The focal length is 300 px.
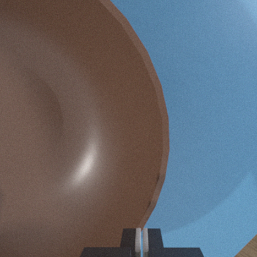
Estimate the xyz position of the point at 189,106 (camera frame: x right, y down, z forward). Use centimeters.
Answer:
(3.8, -1.4, 18.4)

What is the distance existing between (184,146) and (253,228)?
9.0 cm

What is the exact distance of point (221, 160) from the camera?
0.653 ft

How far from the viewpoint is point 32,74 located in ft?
0.534

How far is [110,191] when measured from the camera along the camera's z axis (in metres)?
0.167

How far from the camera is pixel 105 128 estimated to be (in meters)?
0.167

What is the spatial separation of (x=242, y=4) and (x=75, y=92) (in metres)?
0.107

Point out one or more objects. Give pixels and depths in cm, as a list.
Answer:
- bowl [26,128]: 17.2 cm

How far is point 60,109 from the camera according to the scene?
171mm

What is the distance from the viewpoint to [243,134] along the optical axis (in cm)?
19.5

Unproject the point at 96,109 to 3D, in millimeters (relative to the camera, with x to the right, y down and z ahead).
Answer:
(-18, -11, 166)

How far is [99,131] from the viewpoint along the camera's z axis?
0.170 metres

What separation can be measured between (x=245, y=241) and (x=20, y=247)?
162 mm

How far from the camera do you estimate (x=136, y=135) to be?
15.3 cm
